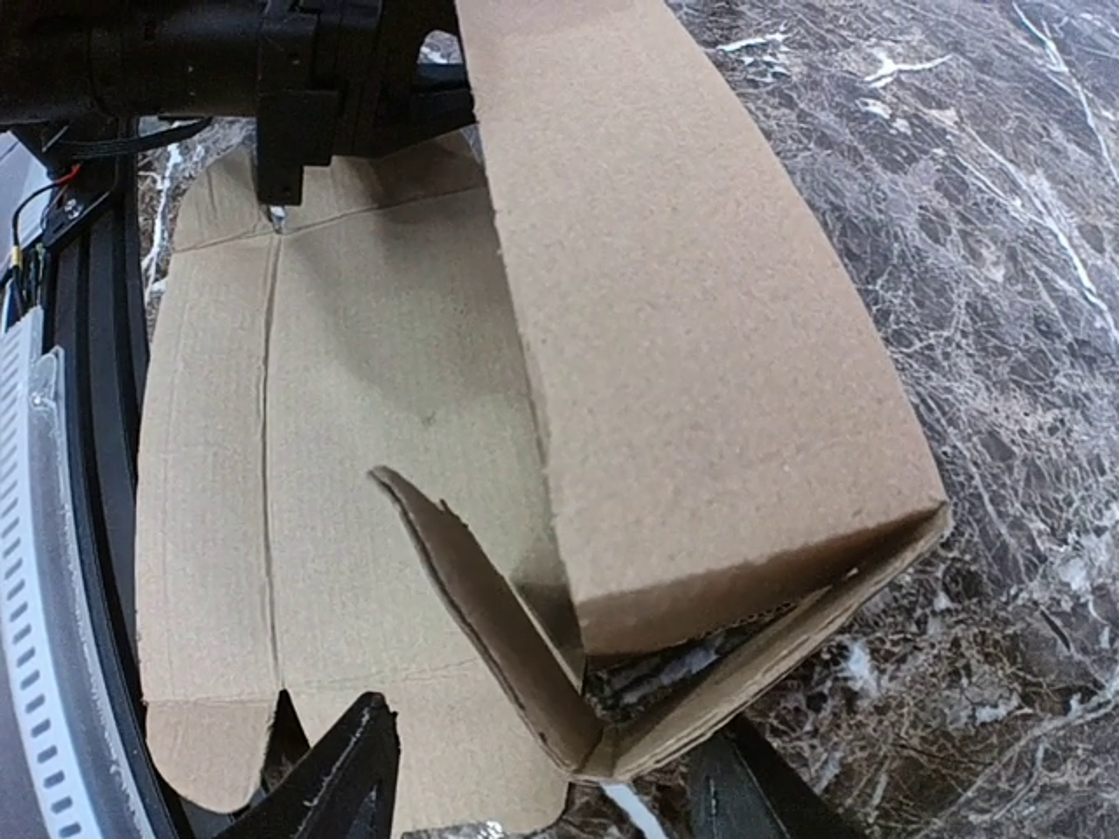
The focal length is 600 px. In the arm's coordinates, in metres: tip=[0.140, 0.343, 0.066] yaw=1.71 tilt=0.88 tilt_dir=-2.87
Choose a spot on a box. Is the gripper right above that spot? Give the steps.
Box: pixel (635, 374)
Going straight down, the gripper lands at: (582, 707)
Offset right in the image ≈ 0.018 m
Offset up in the image ≈ 0.045 m
Image right, in the arm's axes = (cos(yaw), sin(yaw)) = (cos(1.71), sin(1.71)) = (-0.139, 0.990)
Image up, in the arm's axes = (-sin(yaw), cos(yaw)) = (-0.990, -0.139)
Move = offset right · image right + offset up · image up = 0.018 · (-0.139, 0.990) + 0.045 · (-0.990, -0.139) = (-0.047, 0.012) m
New position = tip + move = (0.140, 0.343) + (-0.047, 0.012) = (0.093, 0.355) m
Distance to move = √((-0.047)² + 0.012²) = 0.049 m
Lined up (within 0.02 m)? 0.049 ≥ 0.02, so no
